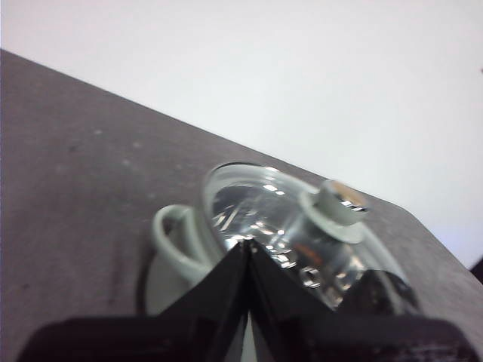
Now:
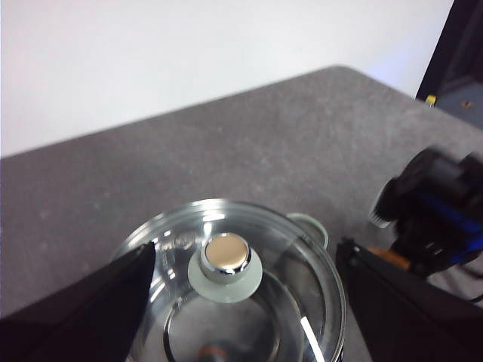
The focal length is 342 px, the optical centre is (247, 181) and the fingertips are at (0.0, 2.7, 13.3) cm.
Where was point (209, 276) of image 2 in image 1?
[322, 203]
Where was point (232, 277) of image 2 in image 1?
[346, 212]
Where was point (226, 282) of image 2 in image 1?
[335, 216]
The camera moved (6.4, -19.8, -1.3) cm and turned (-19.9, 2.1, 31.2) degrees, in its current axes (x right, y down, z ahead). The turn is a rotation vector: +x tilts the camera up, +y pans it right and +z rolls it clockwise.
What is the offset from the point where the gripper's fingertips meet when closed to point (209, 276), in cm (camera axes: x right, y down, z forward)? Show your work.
Match in image 1: (322, 203)
Lens distortion: small
Corrected for the turn = (322, 203) rotated by (19.9, -2.1, -31.2) degrees = (281, 46)
Shift in y = 46 - 276 = -230 px
Pixels from centre = 46 - 181 = -135 px
Depth = (focal length × move down - pixels from centre × move ahead) / shift = (342 × (-19.8) - (-135) × (-1.3)) / (-230) = (-6771.6 - 175.5) / (-230) = -6947.1 / (-230) = 30.2 cm
Right of the camera = (x - centre x) × depth / focal length = (209 - 247) × 30.2 / 342 = -3.4 cm
Down from the camera = (y - centre y) × depth / focal length = (276 - 181) × 30.2 / 342 = 8.4 cm
From the fingertips = (right, down, depth) - fingertips = (-3.4, 8.4, 30.2) - (0.0, 2.7, 13.3) = (-3.4, 5.7, 16.9) cm
Is that point where the fingertips would close? no
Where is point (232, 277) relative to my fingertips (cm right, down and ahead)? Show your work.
Match in image 1: (346, 212)
Lens distortion: small
Corrected for the turn = (346, 212) rotated by (19.9, -2.1, -31.2) degrees = (307, 41)
Shift in y = 41 - 277 = -236 px
Pixels from centre = 41 - 181 = -140 px
Depth = (focal length × move down - pixels from centre × move ahead) / shift = (342 × (-19.8) - (-140) × (-1.3)) / (-236) = (-6771.6 - 182) / (-236) = -6953.6 / (-236) = 29.5 cm
Right of the camera = (x - centre x) × depth / focal length = (232 - 247) × 29.5 / 342 = -1.3 cm
Down from the camera = (y - centre y) × depth / focal length = (277 - 181) × 29.5 / 342 = 8.3 cm
From the fingertips = (right, down, depth) - fingertips = (-1.3, 8.3, 29.5) - (0.0, 2.7, 13.3) = (-1.3, 5.6, 16.2) cm
Is that point where the fingertips would close? no
